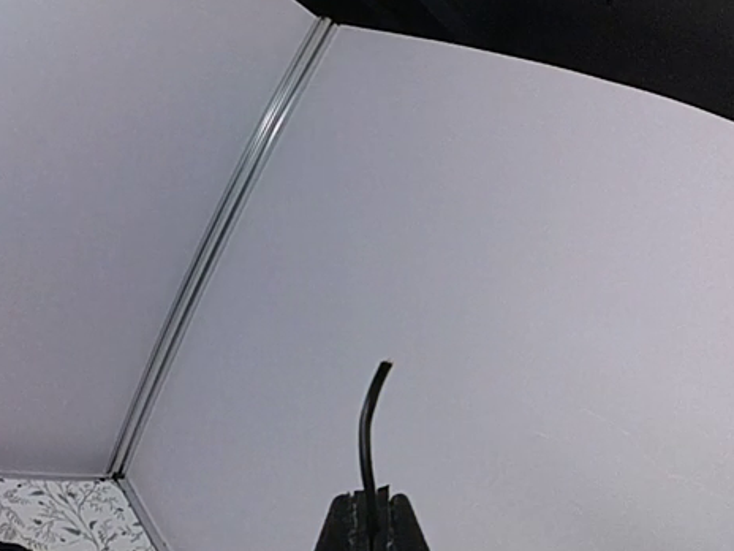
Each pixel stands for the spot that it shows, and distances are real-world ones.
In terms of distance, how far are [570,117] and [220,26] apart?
53.6 cm

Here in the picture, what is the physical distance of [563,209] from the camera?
1.818 ft

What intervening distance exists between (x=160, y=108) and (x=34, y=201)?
0.24m

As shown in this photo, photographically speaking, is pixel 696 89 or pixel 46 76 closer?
pixel 46 76

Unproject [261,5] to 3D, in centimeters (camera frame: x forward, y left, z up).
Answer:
(77.7, 16.9, 42.9)

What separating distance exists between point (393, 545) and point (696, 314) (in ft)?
1.58

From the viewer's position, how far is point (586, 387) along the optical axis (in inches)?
19.81

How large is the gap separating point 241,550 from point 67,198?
58.8cm

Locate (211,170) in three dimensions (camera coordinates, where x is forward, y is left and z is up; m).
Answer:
(0.858, 0.259, 0.173)

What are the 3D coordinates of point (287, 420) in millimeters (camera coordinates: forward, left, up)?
(736, 112, -204)

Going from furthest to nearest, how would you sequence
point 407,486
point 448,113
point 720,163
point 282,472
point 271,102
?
point 271,102, point 282,472, point 448,113, point 407,486, point 720,163

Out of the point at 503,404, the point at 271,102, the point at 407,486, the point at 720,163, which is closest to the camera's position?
the point at 720,163

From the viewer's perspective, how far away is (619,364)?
0.49 meters

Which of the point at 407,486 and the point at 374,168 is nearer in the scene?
the point at 407,486

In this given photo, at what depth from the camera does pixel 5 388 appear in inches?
29.47

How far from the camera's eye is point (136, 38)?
67.3cm

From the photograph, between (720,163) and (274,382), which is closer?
(720,163)

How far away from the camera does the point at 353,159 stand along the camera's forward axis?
757 millimetres

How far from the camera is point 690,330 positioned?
0.45m

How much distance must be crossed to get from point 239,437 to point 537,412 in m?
0.46

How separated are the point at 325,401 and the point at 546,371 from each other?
300 millimetres

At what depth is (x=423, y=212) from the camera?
667 mm

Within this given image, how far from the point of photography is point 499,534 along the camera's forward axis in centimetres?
52.3
